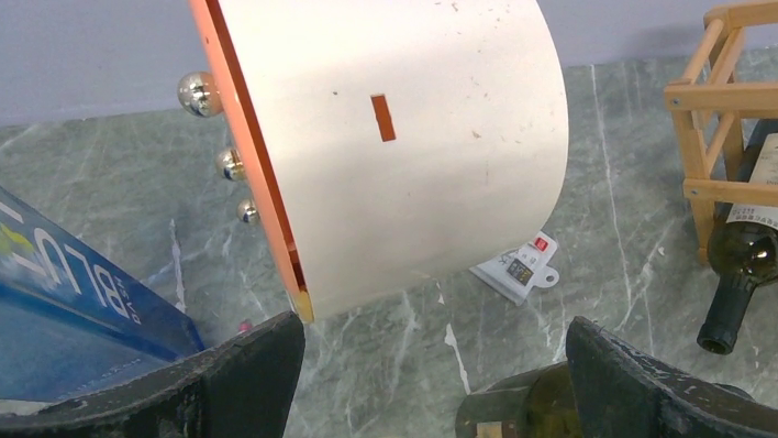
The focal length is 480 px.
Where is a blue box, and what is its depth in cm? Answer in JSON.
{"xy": [65, 309], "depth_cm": 18.8}
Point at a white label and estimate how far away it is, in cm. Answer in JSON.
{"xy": [757, 220], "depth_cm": 43.1}
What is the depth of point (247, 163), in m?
0.213
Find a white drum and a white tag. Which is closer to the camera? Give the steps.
White drum: at (396, 144), depth ~ 23.2 cm
White tag: at (521, 265), depth ~ 47.9 cm
Depths: 23.2 < 47.9
Answer: white drum
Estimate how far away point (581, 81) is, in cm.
58.2
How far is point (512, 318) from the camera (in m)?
0.466
